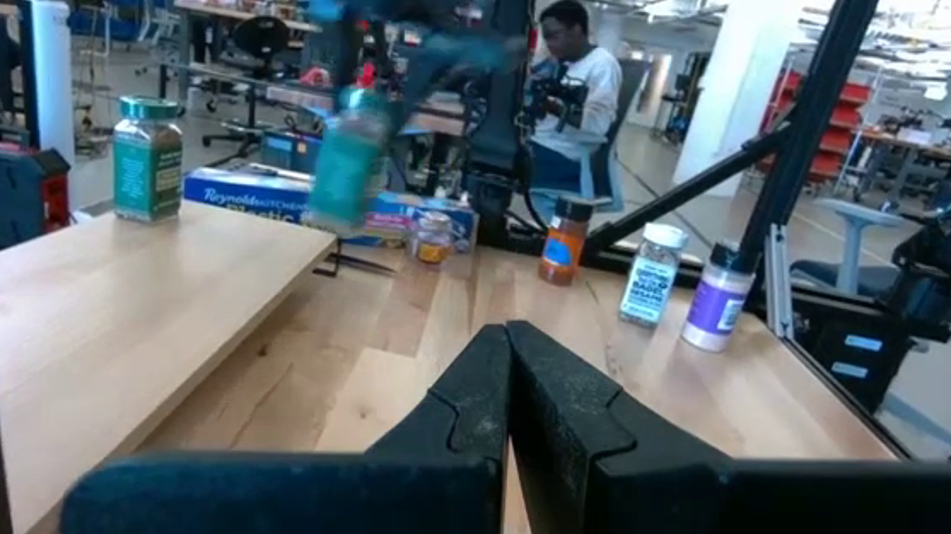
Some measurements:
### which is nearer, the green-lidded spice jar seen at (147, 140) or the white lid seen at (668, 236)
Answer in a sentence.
Of the green-lidded spice jar seen at (147, 140) and the white lid seen at (668, 236), the camera is closer to the green-lidded spice jar.

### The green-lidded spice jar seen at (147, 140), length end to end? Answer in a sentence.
The physical length of the green-lidded spice jar seen at (147, 140) comes to roughly 0.106 meters.

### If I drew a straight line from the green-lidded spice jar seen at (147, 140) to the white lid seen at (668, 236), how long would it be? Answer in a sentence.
Going straight from the green-lidded spice jar seen at (147, 140) to the white lid seen at (668, 236) covers 0.505 meters.

